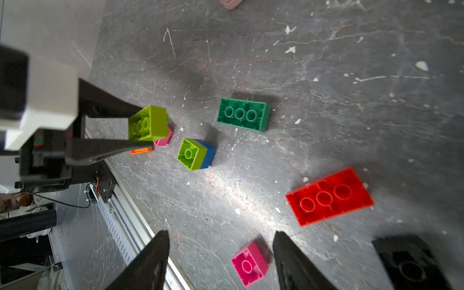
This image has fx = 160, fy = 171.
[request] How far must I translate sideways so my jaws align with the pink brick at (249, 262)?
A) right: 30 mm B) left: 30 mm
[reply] A)
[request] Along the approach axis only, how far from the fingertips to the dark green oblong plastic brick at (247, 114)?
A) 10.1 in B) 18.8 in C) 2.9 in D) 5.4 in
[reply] D)
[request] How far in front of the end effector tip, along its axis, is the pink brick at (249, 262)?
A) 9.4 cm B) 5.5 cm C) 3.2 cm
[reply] B)
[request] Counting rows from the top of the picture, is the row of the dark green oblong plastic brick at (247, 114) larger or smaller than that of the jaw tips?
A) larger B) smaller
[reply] B)
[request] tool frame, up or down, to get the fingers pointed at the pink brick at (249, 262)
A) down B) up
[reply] A)
